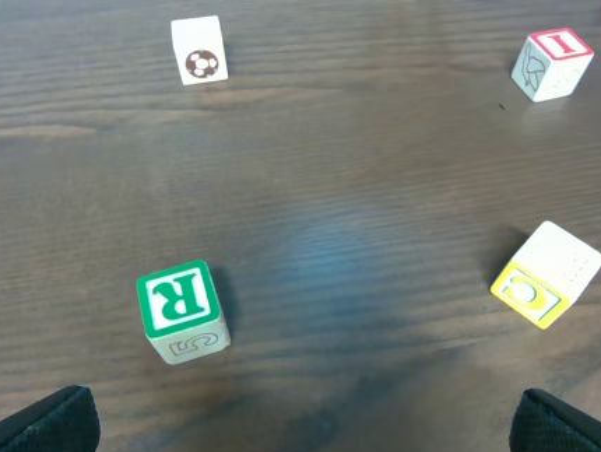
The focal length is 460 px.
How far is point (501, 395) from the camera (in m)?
0.192
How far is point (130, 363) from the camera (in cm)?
20.1
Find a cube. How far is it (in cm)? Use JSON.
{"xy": [556, 55], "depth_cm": 27.0}
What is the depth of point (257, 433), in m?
0.184
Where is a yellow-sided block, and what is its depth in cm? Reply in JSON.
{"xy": [526, 293], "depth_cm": 20.0}
